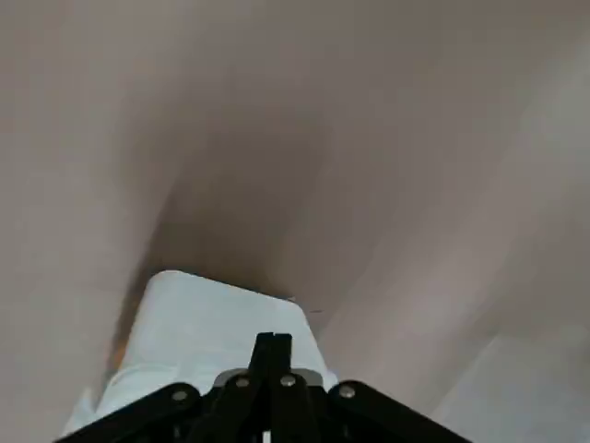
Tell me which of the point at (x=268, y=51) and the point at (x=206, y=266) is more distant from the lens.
the point at (x=206, y=266)
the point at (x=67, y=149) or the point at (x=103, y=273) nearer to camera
the point at (x=67, y=149)
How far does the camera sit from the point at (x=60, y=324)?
~281 millimetres
